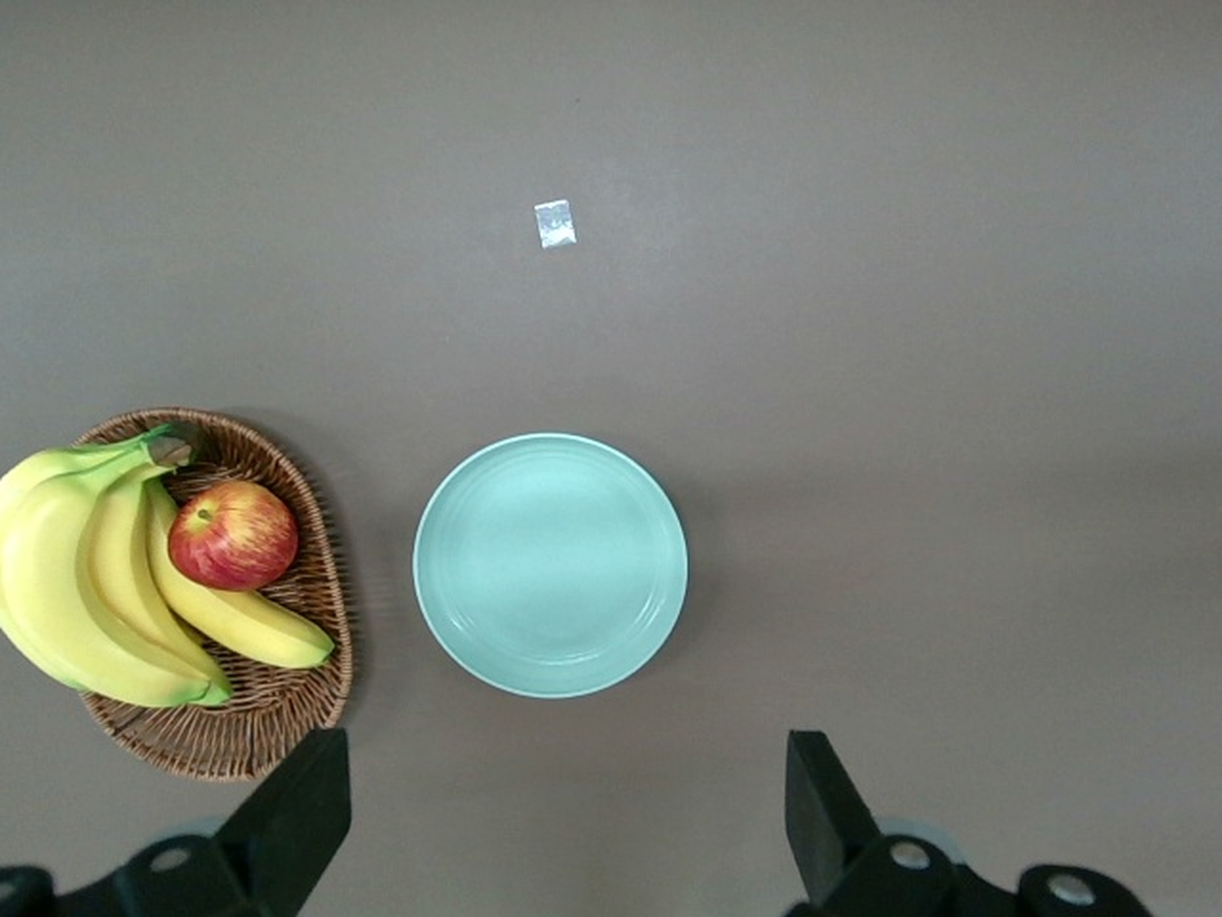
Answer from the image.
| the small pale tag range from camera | 517 mm |
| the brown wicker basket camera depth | 564 mm |
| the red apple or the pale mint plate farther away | the pale mint plate |
